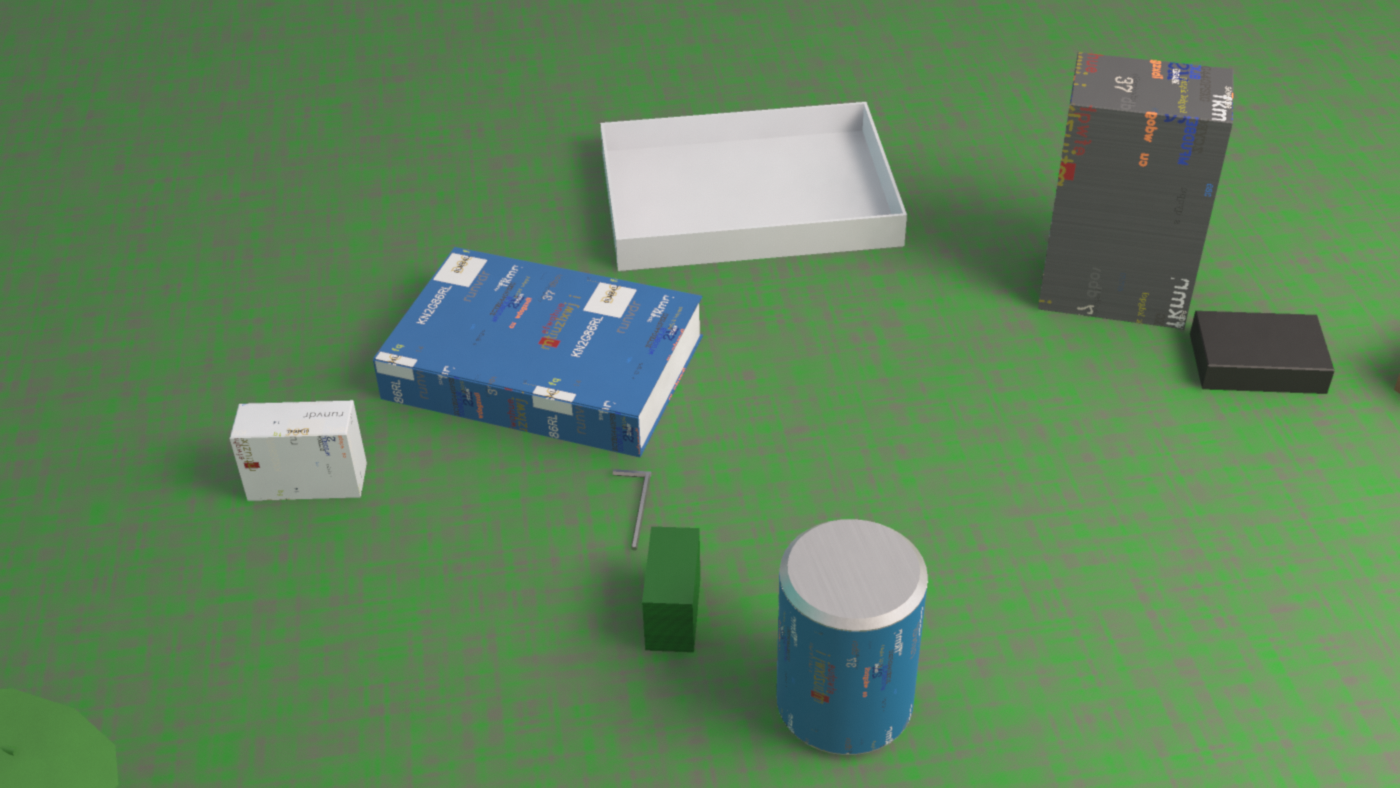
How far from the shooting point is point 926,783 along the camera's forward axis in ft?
2.809

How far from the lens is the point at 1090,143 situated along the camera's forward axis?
41.09 inches

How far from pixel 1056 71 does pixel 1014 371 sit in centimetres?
38.6

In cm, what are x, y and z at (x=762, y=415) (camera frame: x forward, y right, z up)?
(106.6, 4.1, -1.4)

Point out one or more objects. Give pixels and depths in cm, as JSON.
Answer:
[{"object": "can", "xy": [849, 635], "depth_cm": 80.0}, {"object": "box", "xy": [1136, 188], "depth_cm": 105.7}]

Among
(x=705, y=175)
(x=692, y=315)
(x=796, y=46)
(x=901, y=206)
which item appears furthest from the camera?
(x=796, y=46)

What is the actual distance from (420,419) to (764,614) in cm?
27.5

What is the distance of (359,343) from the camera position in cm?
112.7

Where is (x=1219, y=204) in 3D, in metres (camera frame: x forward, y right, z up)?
(1.229, 0.388, 0.142)

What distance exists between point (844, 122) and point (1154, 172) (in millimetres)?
315

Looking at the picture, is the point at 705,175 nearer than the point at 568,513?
No

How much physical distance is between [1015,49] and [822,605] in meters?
0.745

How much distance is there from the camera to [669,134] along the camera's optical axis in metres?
1.286

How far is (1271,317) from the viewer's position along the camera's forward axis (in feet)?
3.598

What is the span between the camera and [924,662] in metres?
0.915

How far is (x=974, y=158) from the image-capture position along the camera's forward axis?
127.9cm

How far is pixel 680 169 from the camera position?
126.9 centimetres

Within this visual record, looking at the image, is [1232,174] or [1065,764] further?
[1232,174]
